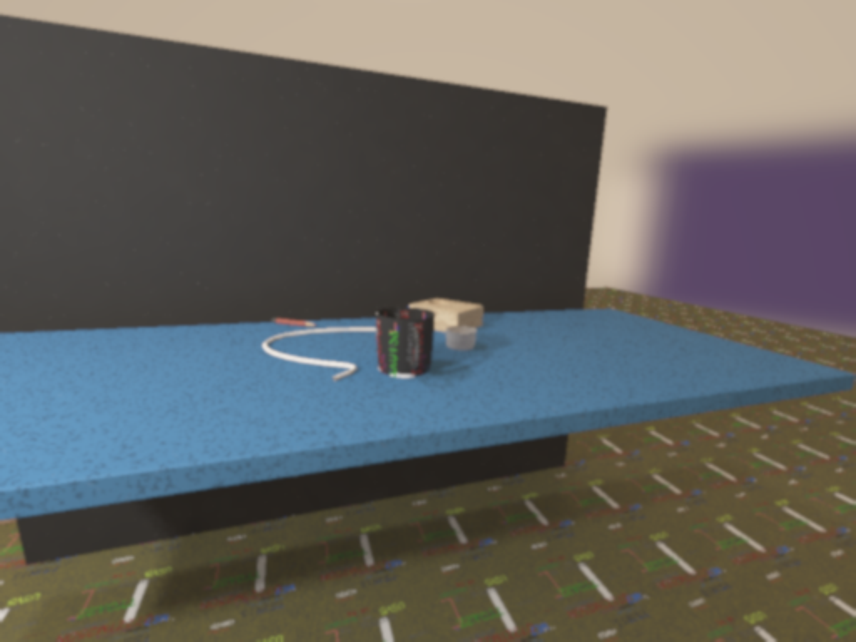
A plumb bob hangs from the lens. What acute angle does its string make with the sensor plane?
13°
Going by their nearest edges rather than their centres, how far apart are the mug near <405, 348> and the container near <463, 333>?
94 millimetres
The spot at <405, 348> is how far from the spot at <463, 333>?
180 millimetres
